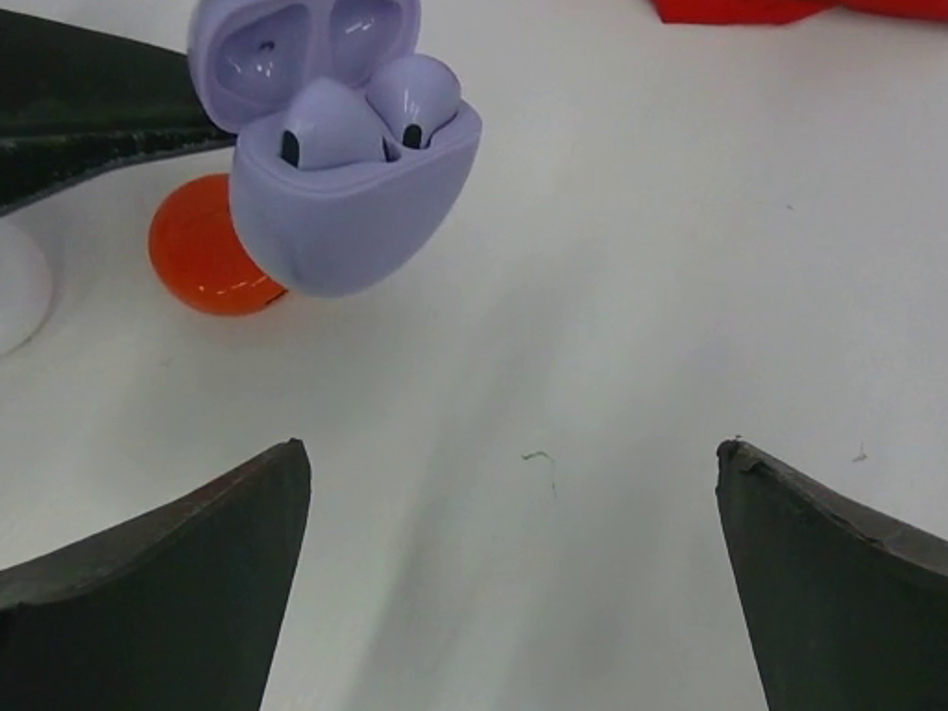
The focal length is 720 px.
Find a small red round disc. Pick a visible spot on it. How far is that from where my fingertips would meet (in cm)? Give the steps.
Where the fingertips would meet: at (512, 455), depth ≈ 14.9 cm
Small red round disc: at (202, 261), depth ≈ 22.5 cm
Forward = object depth - fingertip depth = 22.5 - 14.9 = 7.6 cm
Right of the fingertips ≈ -9.8 cm
Down from the fingertips ≈ -5.2 cm
Total distance = sqrt(forward^2 + right^2 + down^2) = sqrt(7.6^2 + (-9.8)^2 + (-5.2)^2) = 13.4 cm
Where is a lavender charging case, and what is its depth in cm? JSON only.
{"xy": [333, 231], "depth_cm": 10.4}
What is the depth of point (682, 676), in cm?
23.0
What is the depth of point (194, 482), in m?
0.221
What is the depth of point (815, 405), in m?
0.273
